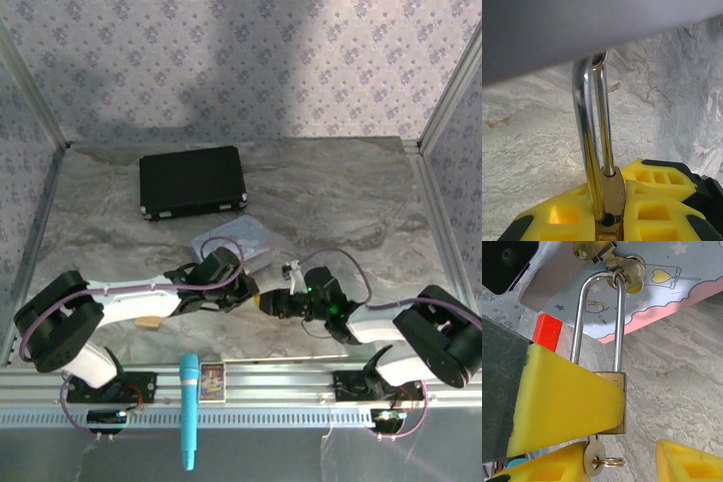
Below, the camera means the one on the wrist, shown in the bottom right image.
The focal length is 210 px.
Q: How far does the arm still need to advance before the fingertips are even with the padlock at [616, 380] (millimeters)? Digits only.
A: 9
Q: How far the fingers are from the key at [592, 455] (millimeters)? Digits only.
A: 16
Q: Does the hand's line of travel pass the padlock at [616, 380] at a distance of 50 mm or less? True or false?
A: true
